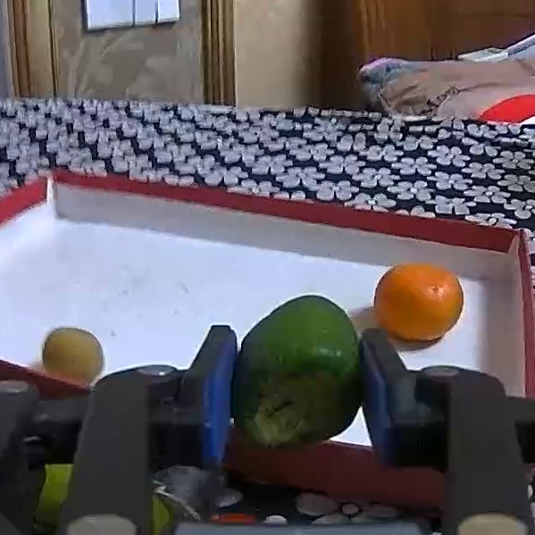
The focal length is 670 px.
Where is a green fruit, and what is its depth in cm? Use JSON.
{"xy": [296, 369], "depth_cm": 12.4}
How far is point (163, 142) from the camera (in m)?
0.637
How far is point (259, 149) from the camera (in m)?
0.613
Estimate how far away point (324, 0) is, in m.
1.392
